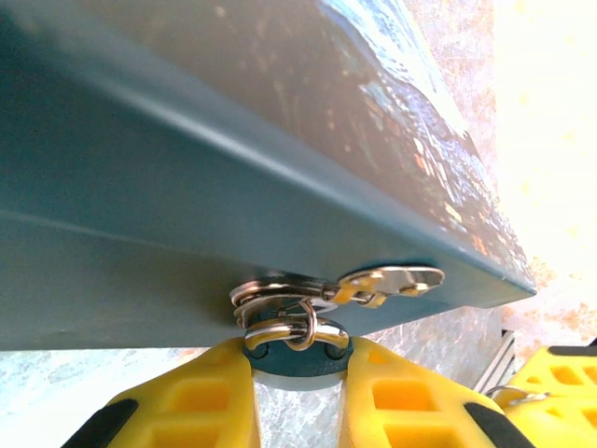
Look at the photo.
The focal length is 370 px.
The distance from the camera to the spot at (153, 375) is 145 millimetres.
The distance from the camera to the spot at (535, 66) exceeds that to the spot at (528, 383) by 426 millimetres.
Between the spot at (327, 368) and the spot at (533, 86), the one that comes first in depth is the spot at (327, 368).
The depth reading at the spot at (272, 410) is 194 millimetres.
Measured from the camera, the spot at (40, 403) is 116 millimetres away.
